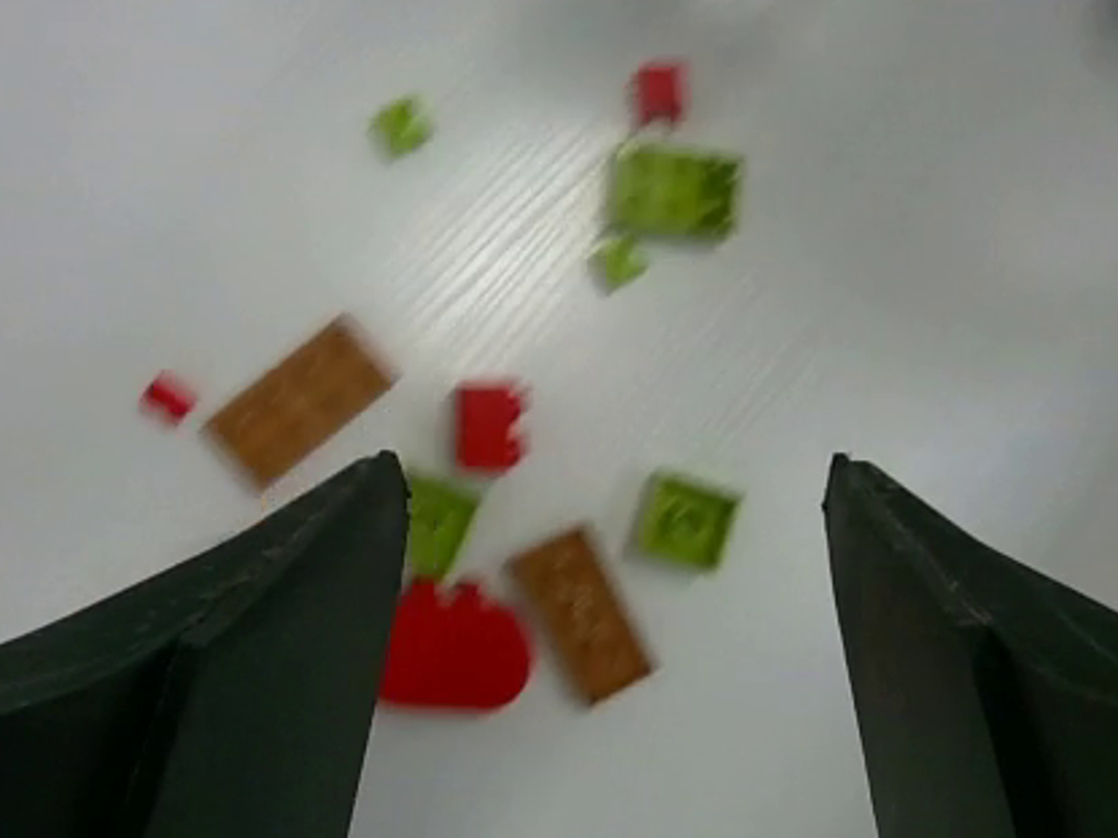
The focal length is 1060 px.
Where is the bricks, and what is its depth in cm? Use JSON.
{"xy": [515, 429], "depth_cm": 40.2}
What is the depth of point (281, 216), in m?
0.387
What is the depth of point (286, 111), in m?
0.389
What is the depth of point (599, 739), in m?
0.404
